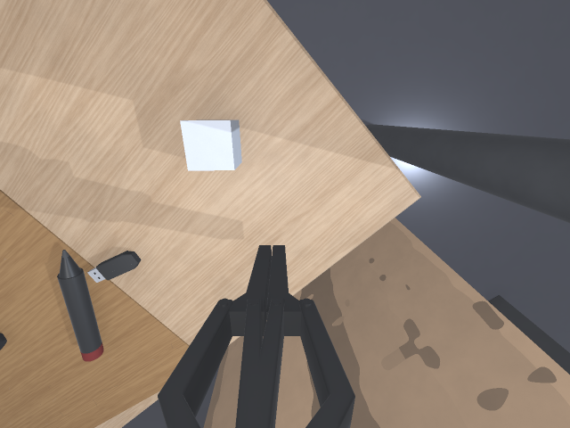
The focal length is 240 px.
For the marker at pixel 79,308 versus the surface at 287,358, the deeper object is the surface at 287,358.
The picture puts the USB stick at pixel 115,266 at a depth of 20.3 cm.
In camera coordinates, the block at pixel 212,144 has a depth of 14.8 cm.
The Euclidean distance from the USB stick at pixel 115,266 to the surface at 298,277 measures 15.7 cm.
